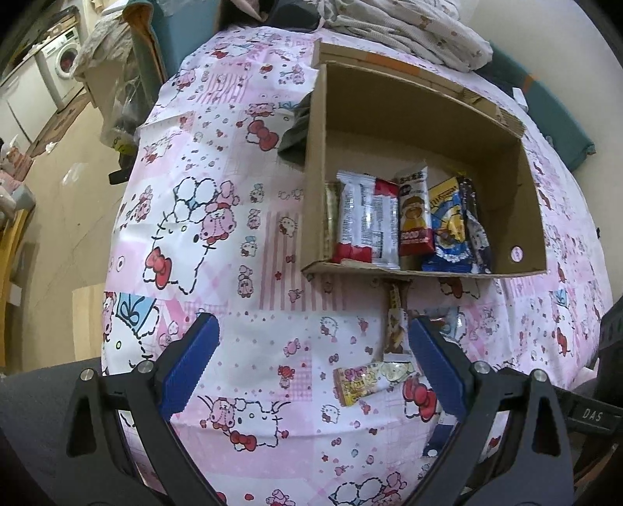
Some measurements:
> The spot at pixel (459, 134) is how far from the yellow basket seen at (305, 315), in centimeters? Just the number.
No yellow basket in view.
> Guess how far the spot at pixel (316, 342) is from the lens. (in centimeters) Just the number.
20.5
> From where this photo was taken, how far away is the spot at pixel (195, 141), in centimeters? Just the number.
27.7
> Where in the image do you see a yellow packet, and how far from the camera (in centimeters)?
(366, 382), 18.7 cm
